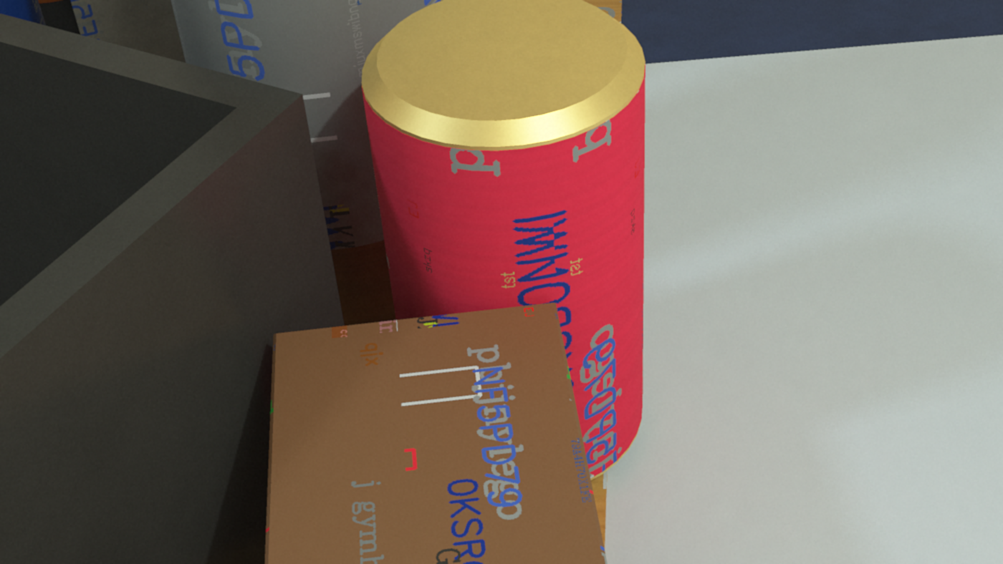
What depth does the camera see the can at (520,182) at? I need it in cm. Looks like 30.5 centimeters.
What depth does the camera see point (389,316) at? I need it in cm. Looks like 42.1 centimeters.
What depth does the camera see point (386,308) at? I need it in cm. Looks like 41.9 centimeters.
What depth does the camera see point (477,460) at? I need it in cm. Looks like 29.1 centimeters.
